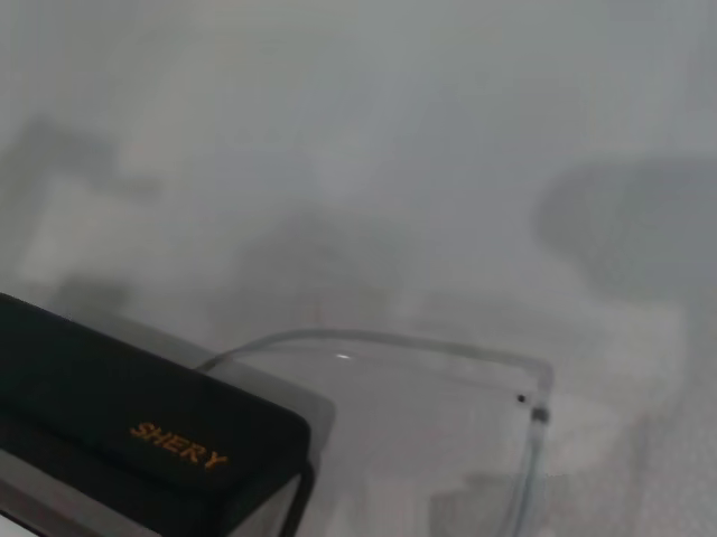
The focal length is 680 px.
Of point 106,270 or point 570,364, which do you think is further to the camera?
point 106,270

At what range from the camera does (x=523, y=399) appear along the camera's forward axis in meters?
0.240

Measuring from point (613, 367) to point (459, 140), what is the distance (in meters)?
0.105

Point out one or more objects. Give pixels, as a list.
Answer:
- clear glasses (448, 358)
- case lid (136, 430)

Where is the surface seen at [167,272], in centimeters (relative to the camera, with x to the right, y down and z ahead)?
(-8.4, 0.1, 28.7)

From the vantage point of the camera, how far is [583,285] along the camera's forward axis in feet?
0.800

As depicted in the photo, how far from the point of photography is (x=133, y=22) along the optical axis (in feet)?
1.101

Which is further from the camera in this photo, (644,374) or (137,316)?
(137,316)

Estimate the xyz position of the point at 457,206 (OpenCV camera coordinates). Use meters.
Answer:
(0.036, -0.025, 0.264)

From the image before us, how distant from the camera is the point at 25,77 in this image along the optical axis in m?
0.342

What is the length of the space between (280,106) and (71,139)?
0.105m

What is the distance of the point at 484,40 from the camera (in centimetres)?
28.4

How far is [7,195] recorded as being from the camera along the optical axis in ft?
1.053

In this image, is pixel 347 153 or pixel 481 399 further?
pixel 347 153

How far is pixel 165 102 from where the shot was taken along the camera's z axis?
0.318m

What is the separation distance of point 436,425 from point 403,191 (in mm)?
92

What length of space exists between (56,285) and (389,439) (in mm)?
163

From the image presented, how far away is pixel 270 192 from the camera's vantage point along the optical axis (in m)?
0.286
